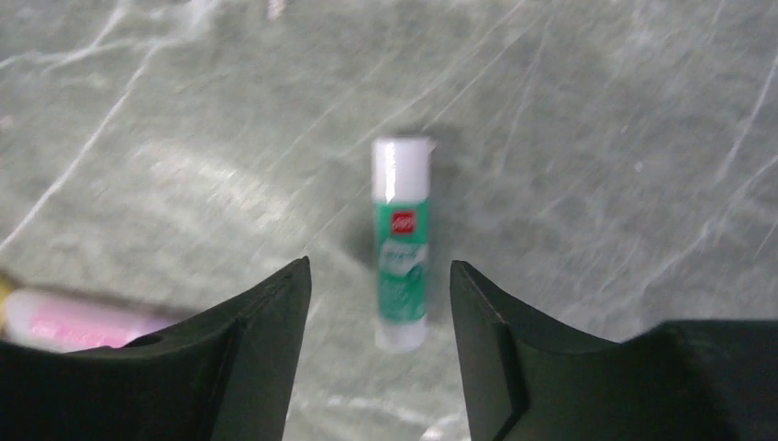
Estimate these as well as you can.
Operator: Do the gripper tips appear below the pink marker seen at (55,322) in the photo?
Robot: No.
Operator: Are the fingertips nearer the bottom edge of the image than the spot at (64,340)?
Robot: No.
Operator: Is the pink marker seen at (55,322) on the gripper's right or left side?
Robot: Left, that's it.
